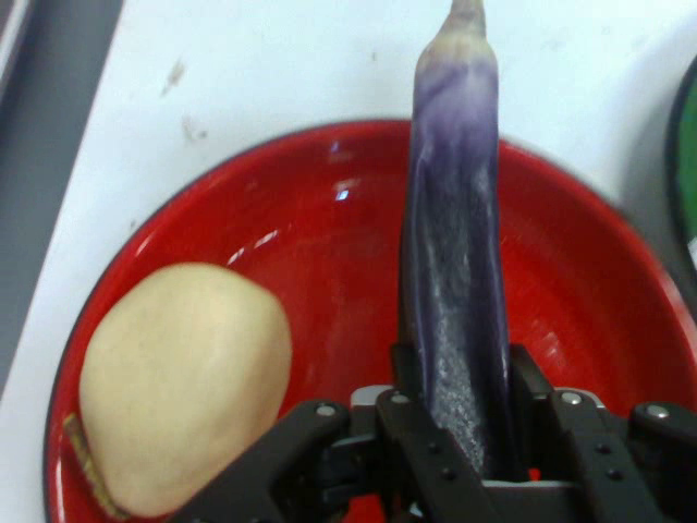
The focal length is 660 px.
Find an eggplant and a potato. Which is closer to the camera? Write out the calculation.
Eggplant: at (456, 252), depth ~ 17.6 cm
Potato: at (180, 380), depth ~ 22.6 cm
Comparison: 17.6 < 22.6
Closer to the camera: eggplant
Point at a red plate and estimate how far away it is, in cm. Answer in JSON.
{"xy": [610, 284], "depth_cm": 26.3}
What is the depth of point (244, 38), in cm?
34.7
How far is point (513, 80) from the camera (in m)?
0.320
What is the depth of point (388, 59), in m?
0.332
